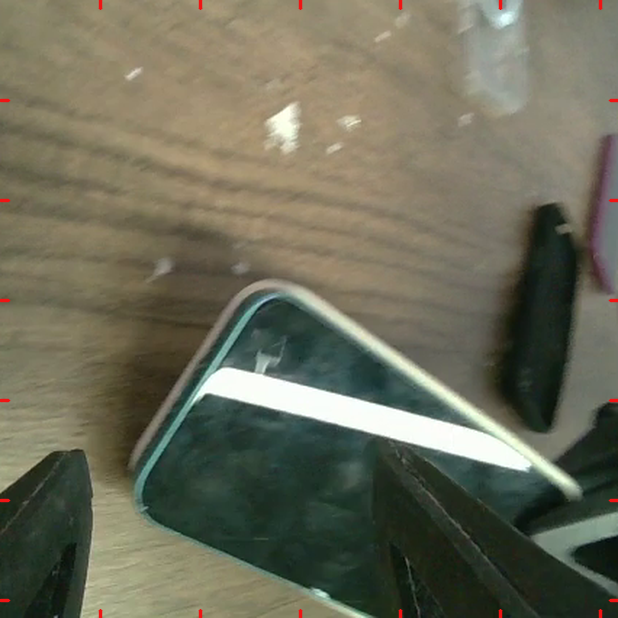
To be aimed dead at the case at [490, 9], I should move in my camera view up.
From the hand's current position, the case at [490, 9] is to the right.
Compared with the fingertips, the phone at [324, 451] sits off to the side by 2.6cm right.
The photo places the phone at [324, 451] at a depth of 15.6cm.
